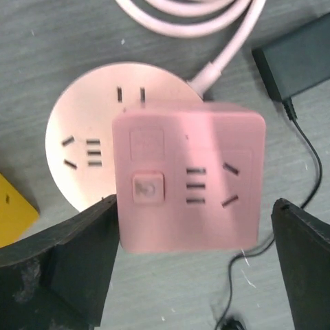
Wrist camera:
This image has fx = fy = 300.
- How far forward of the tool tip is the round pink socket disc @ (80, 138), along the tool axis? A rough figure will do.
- 4cm
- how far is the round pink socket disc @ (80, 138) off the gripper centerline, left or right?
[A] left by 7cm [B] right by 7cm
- A
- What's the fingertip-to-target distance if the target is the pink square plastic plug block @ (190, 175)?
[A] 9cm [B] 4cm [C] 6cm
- B
